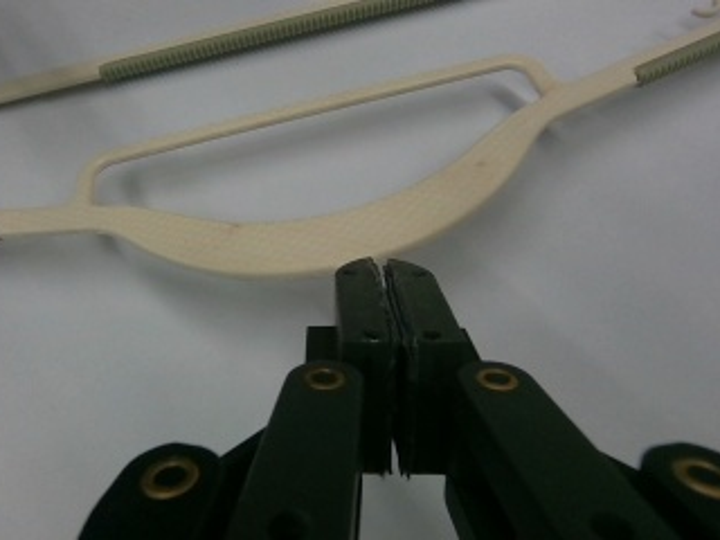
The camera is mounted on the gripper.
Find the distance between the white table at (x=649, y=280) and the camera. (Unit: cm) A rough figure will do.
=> 14 cm
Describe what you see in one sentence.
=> Your black gripper points toward a curved cream-coloured piece with a thin looped bar, lying on a white surface with a ribbed cream strip behind it.
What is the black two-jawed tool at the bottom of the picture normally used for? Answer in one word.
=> Gripping
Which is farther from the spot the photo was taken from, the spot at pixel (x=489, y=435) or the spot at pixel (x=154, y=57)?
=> the spot at pixel (x=154, y=57)
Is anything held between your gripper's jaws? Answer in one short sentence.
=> No, nothing is held between the jaws.
